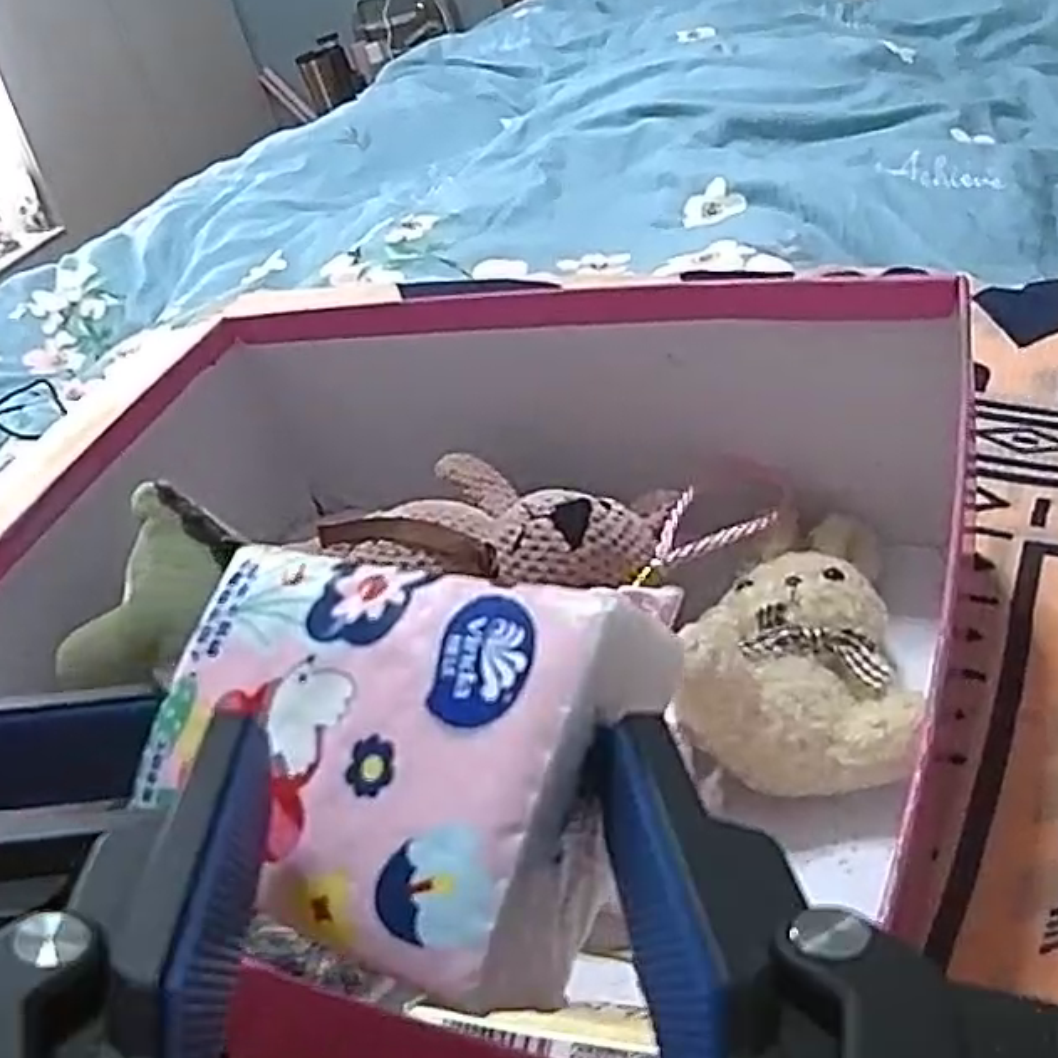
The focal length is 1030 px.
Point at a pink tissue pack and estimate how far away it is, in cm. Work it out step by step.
Pixel: (428, 715)
Edge pixels: (332, 946), (459, 576)
Size in pixels = √((459 - 332)² + (946 - 576)²) = 391 px
Physical size ≈ 4.9 cm
Depth = focal length × physical size / size in pixels = 1030 × 4.9 / 391 = 12.9 cm
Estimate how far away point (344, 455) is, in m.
0.436
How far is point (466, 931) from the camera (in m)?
0.107
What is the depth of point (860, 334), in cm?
29.1
